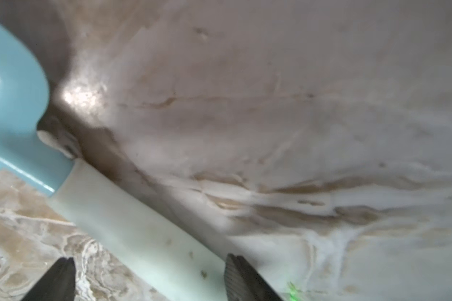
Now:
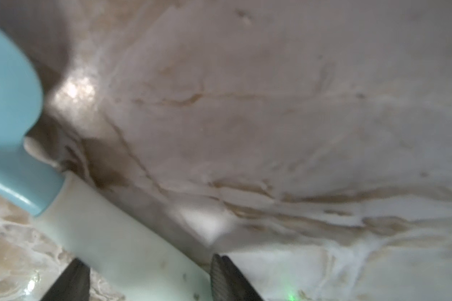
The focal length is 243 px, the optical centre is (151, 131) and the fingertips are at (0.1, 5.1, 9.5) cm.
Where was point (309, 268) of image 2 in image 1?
[294, 258]
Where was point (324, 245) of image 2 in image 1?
[303, 235]
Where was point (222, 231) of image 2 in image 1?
[208, 222]
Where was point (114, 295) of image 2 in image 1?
[116, 288]
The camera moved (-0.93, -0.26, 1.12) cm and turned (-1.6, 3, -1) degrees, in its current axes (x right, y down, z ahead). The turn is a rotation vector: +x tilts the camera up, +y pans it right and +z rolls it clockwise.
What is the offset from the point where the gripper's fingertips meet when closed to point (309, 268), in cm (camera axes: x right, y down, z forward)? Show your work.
Same point in image 1: (294, 258)
Lens distortion: small
With the camera's turn undone = (294, 258) rotated by (1.6, -3, 1) degrees = (273, 248)
Disparity in x = 273 - 309 = -36 px
Pixels from centre = 273 - 151 = 122 px
Depth = (focal length * move right - pixels from centre * move ahead) / disparity = (243 * (-0.93) - 122 * 1.12) / (-36) = (-225.99 - 136.64) / (-36) = -362.63 / (-36) = 10.1 cm
Right of the camera: about 6.6 cm
Down from the camera: about 5.3 cm
From the fingertips = (right, down, depth) - fingertips = (6.6, 5.3, 10.1) - (0.1, 5.1, 9.5) = (6.5, 0.2, 0.6) cm
Between the fingers? no
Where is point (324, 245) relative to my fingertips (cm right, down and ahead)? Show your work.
Same point in image 1: (303, 235)
Lens distortion: small
With the camera's turn undone = (303, 235) rotated by (1.6, -3, 1) degrees = (283, 226)
Disparity in x = 283 - 324 = -41 px
Pixels from centre = 283 - 151 = 132 px
Depth = (focal length * move right - pixels from centre * move ahead) / disparity = (243 * (-0.93) - 132 * 1.12) / (-41) = (-225.99 - 147.84) / (-41) = -373.83 / (-41) = 9.1 cm
Right of the camera: about 6.5 cm
Down from the camera: about 4.0 cm
From the fingertips = (right, down, depth) - fingertips = (6.5, 4.0, 9.1) - (0.1, 5.1, 9.5) = (6.4, -1.1, -0.4) cm
Between the fingers? no
